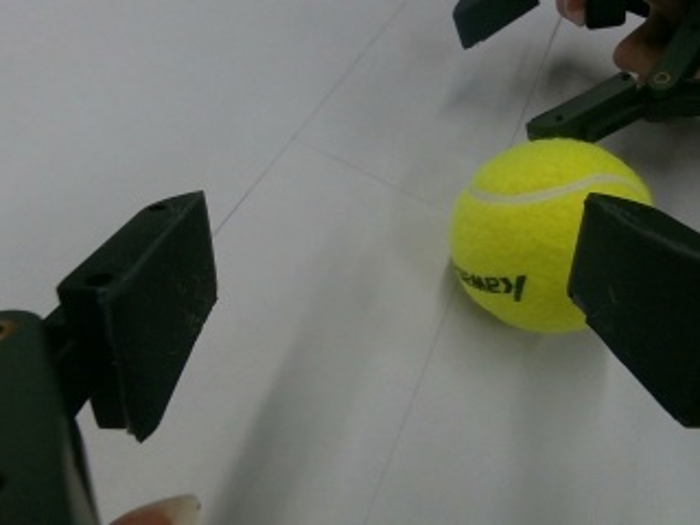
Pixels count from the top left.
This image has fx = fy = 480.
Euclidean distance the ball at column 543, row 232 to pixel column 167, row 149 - 15.3 cm
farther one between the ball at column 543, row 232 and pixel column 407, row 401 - pixel column 407, row 401
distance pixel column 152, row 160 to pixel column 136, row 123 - 2.3 cm
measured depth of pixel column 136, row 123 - 20.6 cm
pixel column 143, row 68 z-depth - 22.4 cm
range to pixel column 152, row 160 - 19.6 cm
